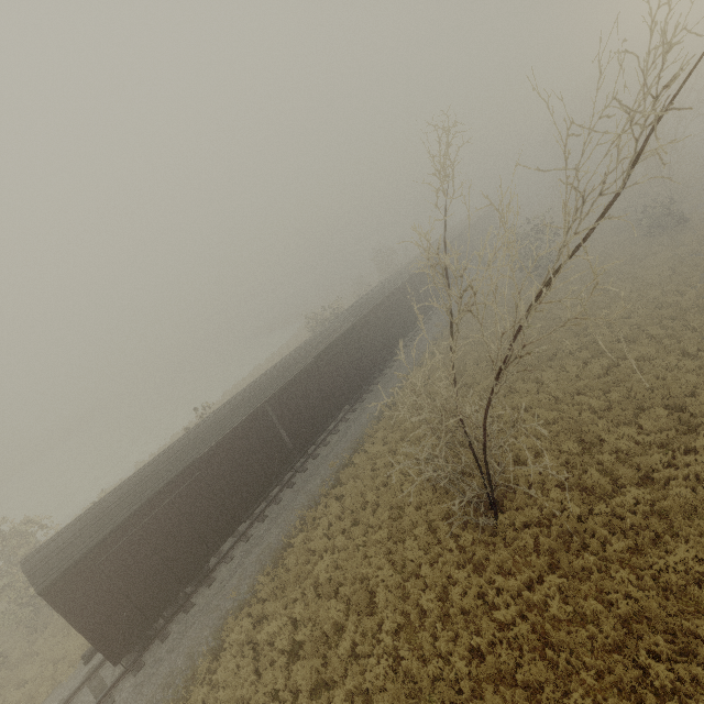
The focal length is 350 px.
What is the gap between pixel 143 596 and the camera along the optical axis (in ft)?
39.4

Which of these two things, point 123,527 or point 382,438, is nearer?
point 123,527

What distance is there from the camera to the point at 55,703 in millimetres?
12344

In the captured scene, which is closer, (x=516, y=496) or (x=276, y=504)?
(x=516, y=496)

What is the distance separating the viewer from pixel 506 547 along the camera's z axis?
11.2 metres

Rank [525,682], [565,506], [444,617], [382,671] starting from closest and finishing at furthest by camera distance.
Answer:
1. [525,682]
2. [382,671]
3. [444,617]
4. [565,506]

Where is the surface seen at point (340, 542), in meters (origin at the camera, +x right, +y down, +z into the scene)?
(-0.46, 7.52, 13.87)

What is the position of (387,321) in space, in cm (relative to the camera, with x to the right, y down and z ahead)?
(256, -216, 2519)

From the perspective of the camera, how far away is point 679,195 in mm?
26406

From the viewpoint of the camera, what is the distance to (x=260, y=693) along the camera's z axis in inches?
391

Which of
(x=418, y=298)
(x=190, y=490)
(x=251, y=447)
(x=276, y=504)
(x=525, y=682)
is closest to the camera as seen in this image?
(x=525, y=682)

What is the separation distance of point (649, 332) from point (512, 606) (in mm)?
15443

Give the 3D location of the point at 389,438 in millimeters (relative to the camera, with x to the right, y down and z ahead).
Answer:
(1996, 4542, 18516)

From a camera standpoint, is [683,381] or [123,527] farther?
[683,381]

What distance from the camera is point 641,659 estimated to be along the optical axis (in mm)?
7422

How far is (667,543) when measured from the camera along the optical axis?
9359 millimetres

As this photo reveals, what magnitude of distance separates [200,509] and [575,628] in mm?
12491

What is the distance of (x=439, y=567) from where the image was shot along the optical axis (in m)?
11.4

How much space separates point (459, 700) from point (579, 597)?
3.93 metres
